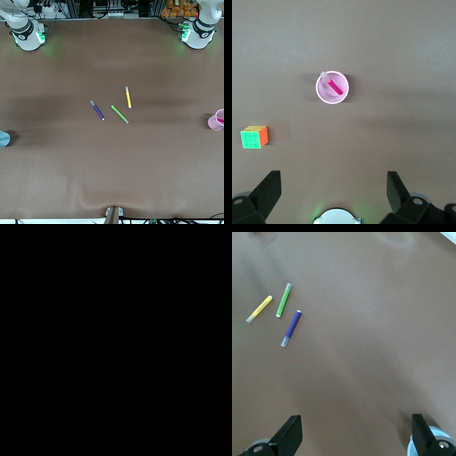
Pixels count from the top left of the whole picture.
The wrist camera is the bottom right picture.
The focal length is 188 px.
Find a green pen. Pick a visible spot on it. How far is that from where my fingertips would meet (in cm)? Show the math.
Where the fingertips would meet: at (356, 417), depth ~ 16.4 cm
Green pen: at (283, 299), depth ~ 66.7 cm
Forward = object depth - fingertip depth = 66.7 - 16.4 = 50.3 cm
Right of the fingertips ~ -29.6 cm
Down from the fingertips ~ -23.7 cm
Straight-line distance = sqrt(forward**2 + right**2 + down**2) = sqrt(50.3**2 + (-29.6)**2 + (-23.7)**2) = 63.0 cm
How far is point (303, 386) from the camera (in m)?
0.552
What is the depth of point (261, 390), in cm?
59.8
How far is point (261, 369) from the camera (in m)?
0.622
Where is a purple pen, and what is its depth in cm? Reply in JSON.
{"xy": [290, 328], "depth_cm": 61.7}
